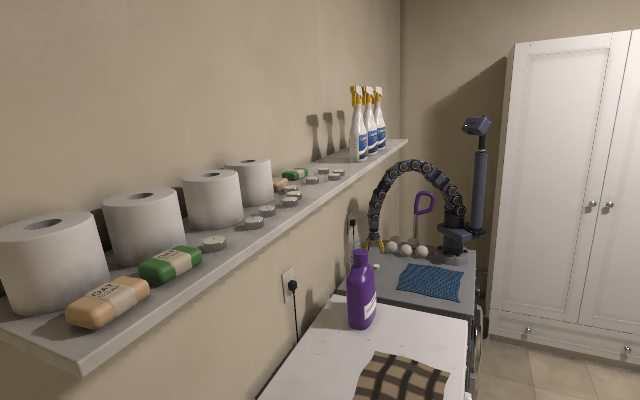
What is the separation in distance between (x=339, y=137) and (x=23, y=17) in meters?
1.190

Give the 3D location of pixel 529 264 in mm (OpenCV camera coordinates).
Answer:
(1286, 396, 2040)

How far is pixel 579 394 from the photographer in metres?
1.872

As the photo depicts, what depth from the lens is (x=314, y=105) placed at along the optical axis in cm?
128.6

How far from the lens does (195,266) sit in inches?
19.96

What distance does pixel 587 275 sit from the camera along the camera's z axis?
75.52 inches

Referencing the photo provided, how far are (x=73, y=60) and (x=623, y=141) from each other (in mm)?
2244

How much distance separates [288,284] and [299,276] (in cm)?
10.8

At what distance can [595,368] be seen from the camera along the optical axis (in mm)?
2034

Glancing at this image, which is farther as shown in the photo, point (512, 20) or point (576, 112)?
point (512, 20)

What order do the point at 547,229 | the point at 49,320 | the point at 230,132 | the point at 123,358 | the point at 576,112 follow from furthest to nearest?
the point at 547,229, the point at 576,112, the point at 230,132, the point at 123,358, the point at 49,320

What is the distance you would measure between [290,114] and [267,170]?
407 millimetres

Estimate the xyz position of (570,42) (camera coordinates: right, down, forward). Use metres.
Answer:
(1.248, -0.785, 1.655)

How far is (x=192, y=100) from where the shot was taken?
0.740 m

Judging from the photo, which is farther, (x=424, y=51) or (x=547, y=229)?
(x=424, y=51)

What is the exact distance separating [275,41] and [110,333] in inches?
35.99

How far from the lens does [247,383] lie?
1.002 m

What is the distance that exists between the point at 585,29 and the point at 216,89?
94.63 inches

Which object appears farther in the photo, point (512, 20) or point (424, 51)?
point (424, 51)

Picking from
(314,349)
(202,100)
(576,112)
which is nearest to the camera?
(202,100)

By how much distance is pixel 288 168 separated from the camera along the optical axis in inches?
44.83

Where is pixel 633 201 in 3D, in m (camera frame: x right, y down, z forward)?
(1.640, 0.008, 1.738)

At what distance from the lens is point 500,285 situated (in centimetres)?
214.2
